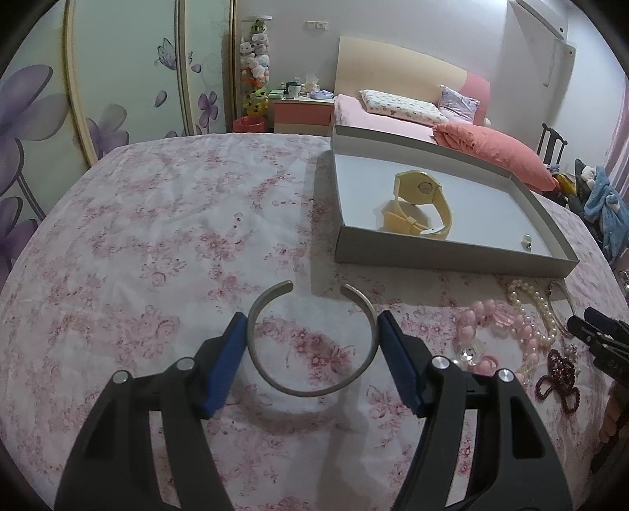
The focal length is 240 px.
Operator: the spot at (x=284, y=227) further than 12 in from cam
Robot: No
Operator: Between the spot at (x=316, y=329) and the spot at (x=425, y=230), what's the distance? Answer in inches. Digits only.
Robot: 4.4
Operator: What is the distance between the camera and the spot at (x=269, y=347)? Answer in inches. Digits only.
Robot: 5.1
